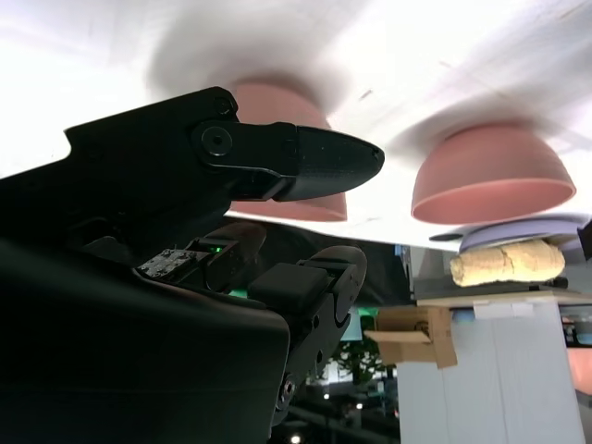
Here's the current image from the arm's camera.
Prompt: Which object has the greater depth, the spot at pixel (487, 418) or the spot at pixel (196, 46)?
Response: spot at pixel (487, 418)

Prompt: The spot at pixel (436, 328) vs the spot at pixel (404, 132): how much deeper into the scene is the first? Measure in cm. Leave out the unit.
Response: 157.9

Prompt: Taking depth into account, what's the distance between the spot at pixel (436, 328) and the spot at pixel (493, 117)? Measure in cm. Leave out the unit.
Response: 180.9

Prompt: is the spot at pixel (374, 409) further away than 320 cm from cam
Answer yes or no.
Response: yes

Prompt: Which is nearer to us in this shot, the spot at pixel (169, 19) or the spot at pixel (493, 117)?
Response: spot at pixel (169, 19)

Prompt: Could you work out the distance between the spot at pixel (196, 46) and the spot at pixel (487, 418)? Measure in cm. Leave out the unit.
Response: 216.6

